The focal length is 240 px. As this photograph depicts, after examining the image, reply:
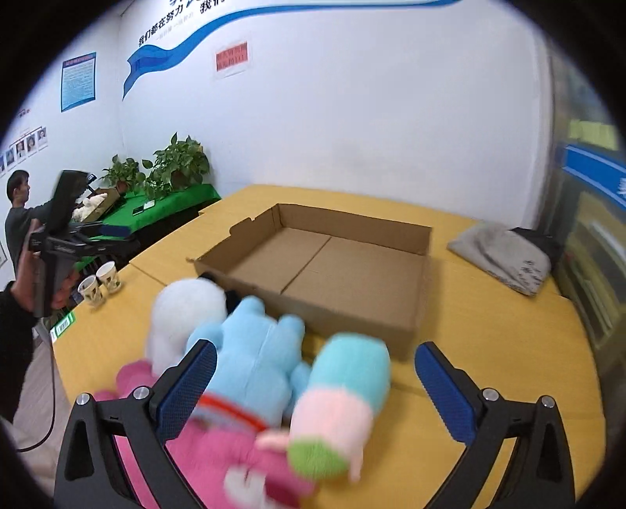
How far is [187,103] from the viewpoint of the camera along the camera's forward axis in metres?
1.107

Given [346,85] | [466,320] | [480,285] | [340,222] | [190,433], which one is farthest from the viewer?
[346,85]

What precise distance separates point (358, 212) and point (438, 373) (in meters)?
0.847

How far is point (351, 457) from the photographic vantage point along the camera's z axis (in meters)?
0.186

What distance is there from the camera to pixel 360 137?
88.9cm

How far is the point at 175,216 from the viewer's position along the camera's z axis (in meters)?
1.247

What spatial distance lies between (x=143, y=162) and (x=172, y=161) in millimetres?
203

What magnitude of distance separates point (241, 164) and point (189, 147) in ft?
1.202

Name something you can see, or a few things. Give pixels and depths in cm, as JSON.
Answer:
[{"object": "folded grey cloth", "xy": [505, 259], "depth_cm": 53.6}, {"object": "white panda", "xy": [184, 313], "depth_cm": 32.6}, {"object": "shallow empty cardboard box", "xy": [333, 270], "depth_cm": 56.9}]

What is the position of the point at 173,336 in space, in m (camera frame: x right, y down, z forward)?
(-0.216, 0.102, 0.317)

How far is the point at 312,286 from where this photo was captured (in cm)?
52.2

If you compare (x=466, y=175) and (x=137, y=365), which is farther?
(x=466, y=175)

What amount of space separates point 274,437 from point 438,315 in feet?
1.282

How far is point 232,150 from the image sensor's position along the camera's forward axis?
3.921ft

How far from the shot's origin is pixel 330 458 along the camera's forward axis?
0.583 ft

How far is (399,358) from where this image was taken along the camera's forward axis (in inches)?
14.00

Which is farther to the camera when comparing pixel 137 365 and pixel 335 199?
pixel 335 199

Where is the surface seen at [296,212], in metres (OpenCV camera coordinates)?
(-0.051, -0.173, 0.702)
